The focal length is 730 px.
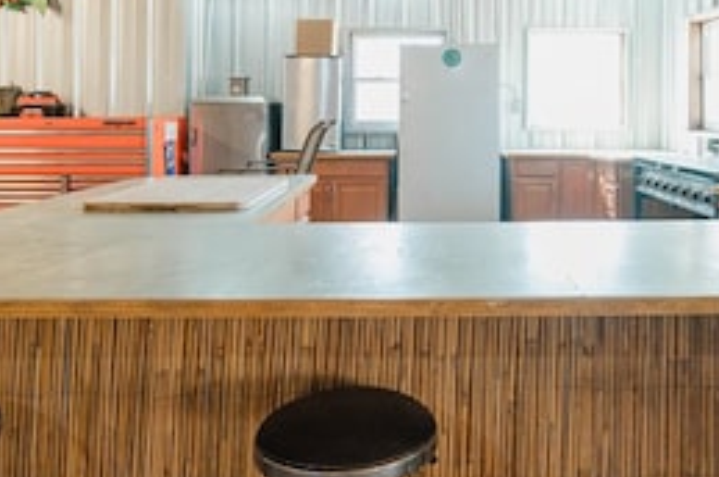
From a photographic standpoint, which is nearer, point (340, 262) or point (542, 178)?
point (340, 262)

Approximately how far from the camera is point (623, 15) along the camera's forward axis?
5.98 meters

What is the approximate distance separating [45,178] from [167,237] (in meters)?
4.20

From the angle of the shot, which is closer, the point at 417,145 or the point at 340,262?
the point at 340,262

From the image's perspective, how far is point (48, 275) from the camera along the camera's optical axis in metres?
1.56

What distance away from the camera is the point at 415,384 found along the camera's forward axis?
1726 mm

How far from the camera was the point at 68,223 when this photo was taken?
2280 millimetres

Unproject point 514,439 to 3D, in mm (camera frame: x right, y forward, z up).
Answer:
(376, 1718, -461)

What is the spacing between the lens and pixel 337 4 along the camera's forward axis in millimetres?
6279

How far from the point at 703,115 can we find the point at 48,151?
16.1 ft

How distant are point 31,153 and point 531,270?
5.15 m

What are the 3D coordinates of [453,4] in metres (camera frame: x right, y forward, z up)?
(0.85, 6.16, 2.06)

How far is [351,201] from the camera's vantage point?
5.98 meters

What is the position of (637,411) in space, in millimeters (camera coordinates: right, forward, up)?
(656, 1667, -401)

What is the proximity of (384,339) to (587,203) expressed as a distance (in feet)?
14.4

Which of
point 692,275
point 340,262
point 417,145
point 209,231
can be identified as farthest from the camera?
point 417,145

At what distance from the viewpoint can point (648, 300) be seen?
4.00 feet

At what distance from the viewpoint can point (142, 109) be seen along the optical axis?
6.18 meters

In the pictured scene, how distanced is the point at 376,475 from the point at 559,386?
0.57 m

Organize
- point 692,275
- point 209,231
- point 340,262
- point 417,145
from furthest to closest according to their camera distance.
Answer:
point 417,145
point 209,231
point 340,262
point 692,275

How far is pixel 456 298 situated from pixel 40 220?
59.4 inches

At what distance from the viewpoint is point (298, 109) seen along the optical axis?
6.02 meters

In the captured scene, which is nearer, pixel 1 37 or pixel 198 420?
pixel 198 420
